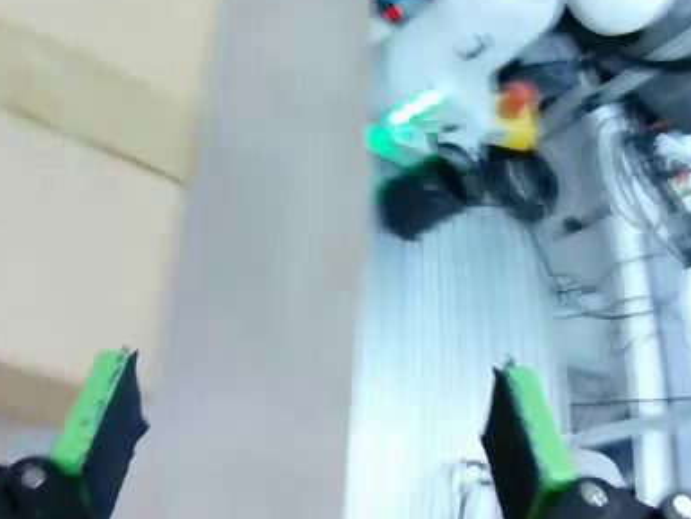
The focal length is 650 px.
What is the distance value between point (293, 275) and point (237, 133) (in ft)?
0.369

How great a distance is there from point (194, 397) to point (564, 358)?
2.117 ft

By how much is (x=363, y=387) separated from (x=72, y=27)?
0.467 meters

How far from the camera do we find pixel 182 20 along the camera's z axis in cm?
32.9

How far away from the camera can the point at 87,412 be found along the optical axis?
0.109m

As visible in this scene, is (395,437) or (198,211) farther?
(395,437)

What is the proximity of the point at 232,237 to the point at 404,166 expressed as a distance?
0.371 metres

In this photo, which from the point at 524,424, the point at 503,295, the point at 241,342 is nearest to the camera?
the point at 524,424

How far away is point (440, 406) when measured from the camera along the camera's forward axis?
2.327 ft

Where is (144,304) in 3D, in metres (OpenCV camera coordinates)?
(-0.083, 0.019, 0.262)

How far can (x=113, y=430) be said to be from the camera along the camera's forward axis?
4.56 inches

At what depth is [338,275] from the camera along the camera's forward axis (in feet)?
1.578

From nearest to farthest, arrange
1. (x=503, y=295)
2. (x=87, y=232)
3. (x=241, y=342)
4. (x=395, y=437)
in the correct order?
(x=87, y=232), (x=241, y=342), (x=395, y=437), (x=503, y=295)

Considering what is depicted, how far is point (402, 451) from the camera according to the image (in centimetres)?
65.6

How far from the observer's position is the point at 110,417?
4.44 inches

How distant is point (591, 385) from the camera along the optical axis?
876mm

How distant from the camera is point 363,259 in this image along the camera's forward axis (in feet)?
1.646

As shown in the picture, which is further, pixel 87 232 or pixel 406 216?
pixel 406 216

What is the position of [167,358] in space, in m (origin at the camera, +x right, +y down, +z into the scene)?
(-0.104, 0.060, 0.374)

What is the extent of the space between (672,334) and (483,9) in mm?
573

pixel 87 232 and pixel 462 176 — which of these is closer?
pixel 87 232

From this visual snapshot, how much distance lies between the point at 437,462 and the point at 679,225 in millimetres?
635

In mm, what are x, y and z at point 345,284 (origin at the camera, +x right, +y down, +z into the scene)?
(0, 19, 483)
